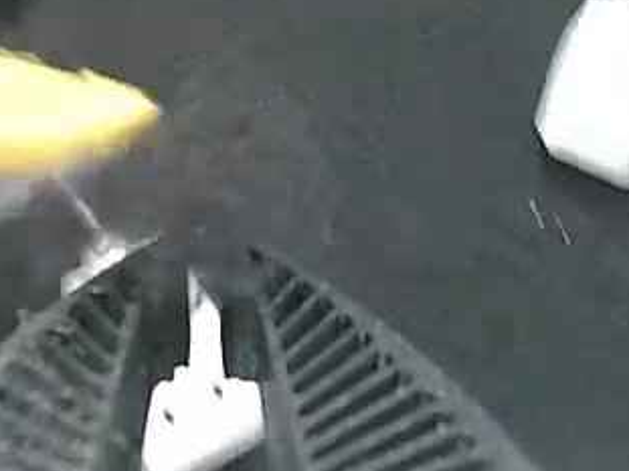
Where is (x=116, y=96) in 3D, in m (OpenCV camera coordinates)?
(-0.035, -0.024, 0.157)

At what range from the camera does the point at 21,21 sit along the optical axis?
245mm

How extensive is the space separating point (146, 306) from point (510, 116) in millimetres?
177

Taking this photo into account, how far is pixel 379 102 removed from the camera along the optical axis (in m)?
0.259

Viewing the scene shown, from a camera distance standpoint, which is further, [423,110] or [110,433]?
[423,110]

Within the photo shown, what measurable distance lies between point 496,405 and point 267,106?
9.8cm

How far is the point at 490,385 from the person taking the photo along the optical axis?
236 mm

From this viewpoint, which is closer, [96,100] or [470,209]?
[96,100]

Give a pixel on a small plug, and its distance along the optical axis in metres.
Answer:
(197, 417), 0.204 metres

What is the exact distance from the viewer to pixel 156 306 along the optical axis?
0.114 m

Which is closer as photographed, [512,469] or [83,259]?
[512,469]

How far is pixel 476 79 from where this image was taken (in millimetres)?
269

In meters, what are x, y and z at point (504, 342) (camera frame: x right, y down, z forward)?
(0.048, 0.027, 0.241)

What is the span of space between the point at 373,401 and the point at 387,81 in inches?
6.89

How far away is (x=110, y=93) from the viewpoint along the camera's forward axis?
15.5 centimetres

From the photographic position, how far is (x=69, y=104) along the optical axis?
14.1cm

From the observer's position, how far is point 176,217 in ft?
0.772

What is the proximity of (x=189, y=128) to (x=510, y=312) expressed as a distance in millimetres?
97
